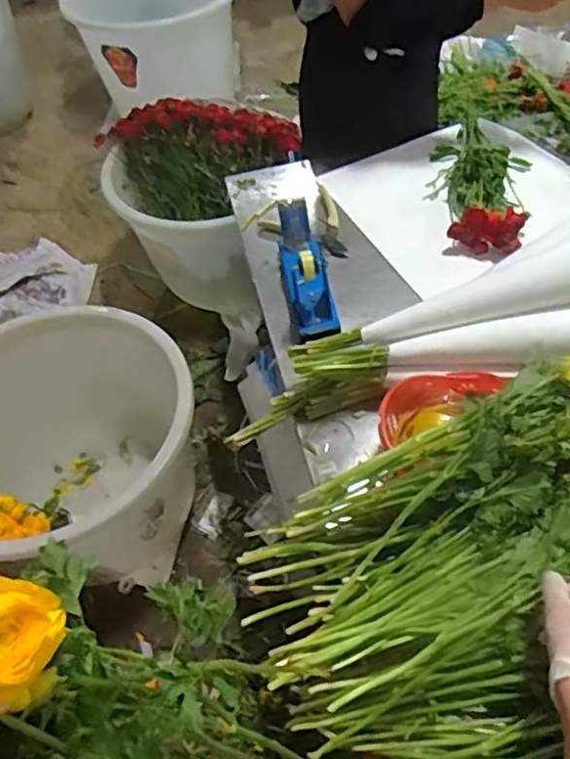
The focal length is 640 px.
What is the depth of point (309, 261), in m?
0.90
